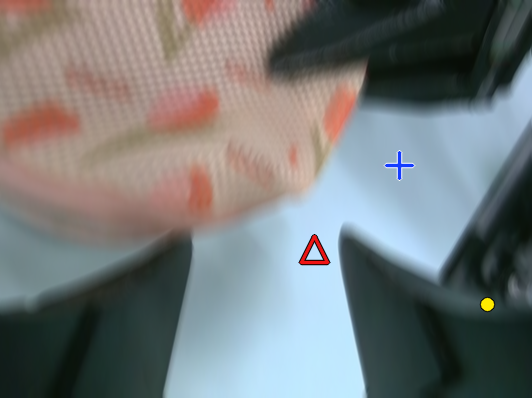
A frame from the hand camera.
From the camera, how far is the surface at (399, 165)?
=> 24.9 cm.
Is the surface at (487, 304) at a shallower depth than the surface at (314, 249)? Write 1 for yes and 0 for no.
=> 1
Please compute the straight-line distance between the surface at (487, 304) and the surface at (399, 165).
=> 19.5 cm.
